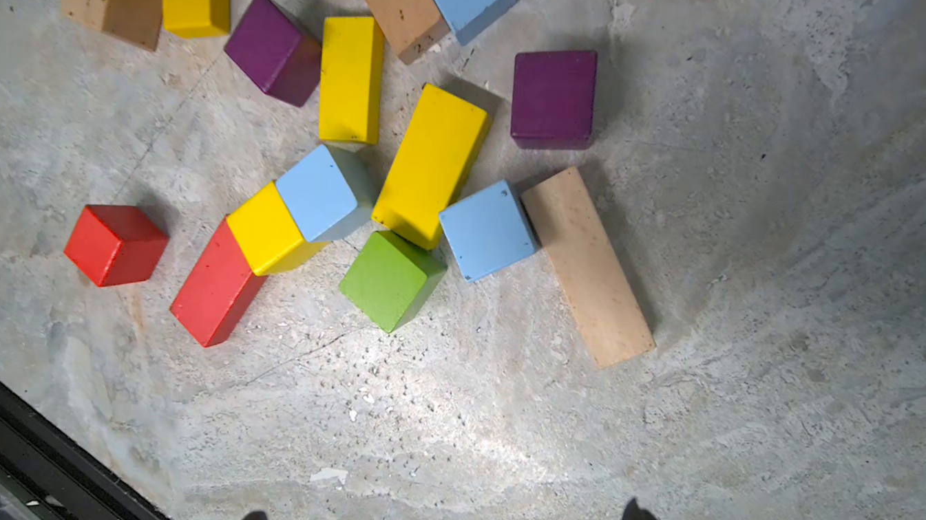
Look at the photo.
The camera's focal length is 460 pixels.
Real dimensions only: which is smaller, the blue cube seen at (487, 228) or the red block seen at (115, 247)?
the blue cube

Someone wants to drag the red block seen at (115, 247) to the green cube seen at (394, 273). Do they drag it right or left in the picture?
right

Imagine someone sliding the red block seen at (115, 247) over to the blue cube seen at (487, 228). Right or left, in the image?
right

